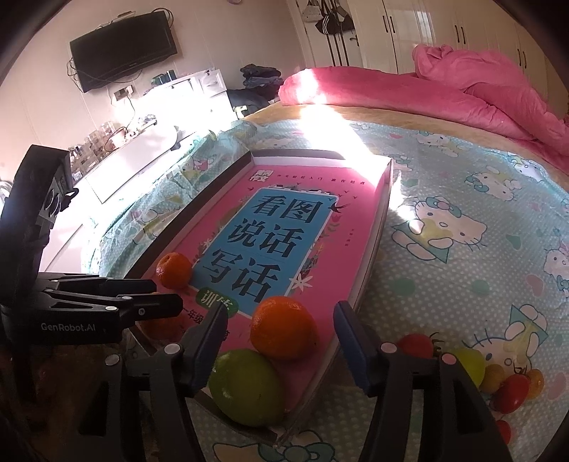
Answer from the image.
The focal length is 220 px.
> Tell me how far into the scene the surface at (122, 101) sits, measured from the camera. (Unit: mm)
The range from the camera to the surface at (122, 101) is 888 mm.
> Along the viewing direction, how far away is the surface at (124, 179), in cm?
The surface at (124, 179) appears at a camera distance of 88.9 cm.
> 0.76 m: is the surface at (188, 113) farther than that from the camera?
yes
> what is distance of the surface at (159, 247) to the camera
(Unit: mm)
Relative to the camera, the surface at (159, 247) sits at a depth of 234 mm.
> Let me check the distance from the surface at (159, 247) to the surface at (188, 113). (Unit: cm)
The 3D distance between the surface at (159, 247) and the surface at (188, 113) comes to 132.0 cm.
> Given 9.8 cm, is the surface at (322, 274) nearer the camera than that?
no
